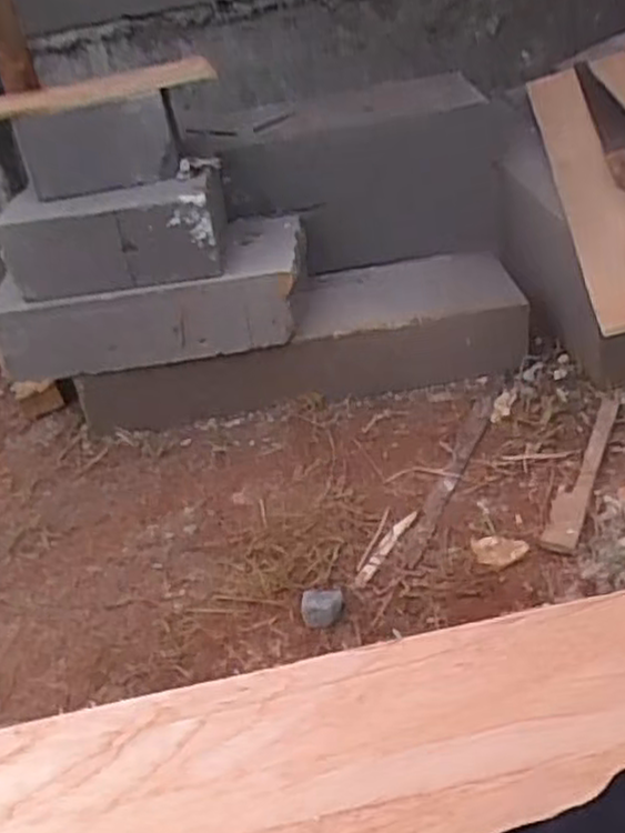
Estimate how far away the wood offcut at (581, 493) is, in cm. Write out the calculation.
Edge pixels: (607, 394), (555, 552)
Actual size ≈ 18.5 cm
Size in pixels = √((607 − 555)² + (552 − 394)²) = 166 px
Focal length ≈ 830 px
Distance from the camera = focal length × actual size / size in pixels = 830 × 18.5 / 166 = 92.5 cm
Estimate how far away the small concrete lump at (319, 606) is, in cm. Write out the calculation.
Edge pixels: (300, 608), (343, 608)
Actual size ≈ 4.2 cm
Size in pixels = 343 − 300 = 43 px
Distance from the camera = focal length × actual size / size in pixels = 830 × 4.2 / 43 = 81.1 cm
